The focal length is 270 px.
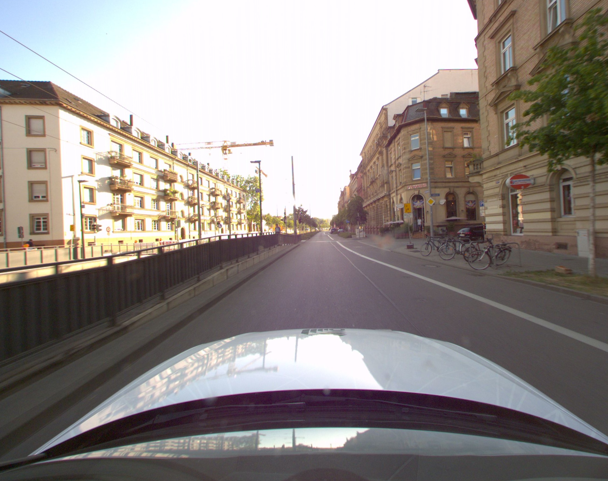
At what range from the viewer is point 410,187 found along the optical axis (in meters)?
30.1

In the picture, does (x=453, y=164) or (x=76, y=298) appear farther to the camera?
(x=453, y=164)

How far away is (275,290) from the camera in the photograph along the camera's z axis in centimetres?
678

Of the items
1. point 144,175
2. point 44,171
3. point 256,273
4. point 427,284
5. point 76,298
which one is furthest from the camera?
point 144,175

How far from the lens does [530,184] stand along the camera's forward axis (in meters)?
11.9

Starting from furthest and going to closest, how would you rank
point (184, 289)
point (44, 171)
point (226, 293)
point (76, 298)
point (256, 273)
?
point (44, 171)
point (256, 273)
point (226, 293)
point (184, 289)
point (76, 298)

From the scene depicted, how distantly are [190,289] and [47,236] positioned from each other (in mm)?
31602

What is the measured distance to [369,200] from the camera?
52709 millimetres

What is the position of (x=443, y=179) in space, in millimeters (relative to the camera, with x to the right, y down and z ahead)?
(15768, -6811, 28746)

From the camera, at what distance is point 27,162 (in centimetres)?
2735

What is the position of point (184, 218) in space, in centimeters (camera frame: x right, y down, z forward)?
(-2181, -411, 5042)

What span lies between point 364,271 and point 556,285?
5.06m

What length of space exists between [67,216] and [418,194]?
37170 mm

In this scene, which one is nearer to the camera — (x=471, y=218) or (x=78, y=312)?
(x=78, y=312)

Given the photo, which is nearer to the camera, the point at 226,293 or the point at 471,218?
the point at 226,293

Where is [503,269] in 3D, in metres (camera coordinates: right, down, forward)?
(6.72, 0.96, 8.62)

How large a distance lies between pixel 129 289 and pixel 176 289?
1462 mm

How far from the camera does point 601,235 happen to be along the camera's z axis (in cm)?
896

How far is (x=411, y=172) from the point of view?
30.0 m

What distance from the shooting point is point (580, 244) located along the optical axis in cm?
940

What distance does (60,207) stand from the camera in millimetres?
27703

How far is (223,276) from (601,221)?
13096mm

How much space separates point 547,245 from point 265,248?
13.0m
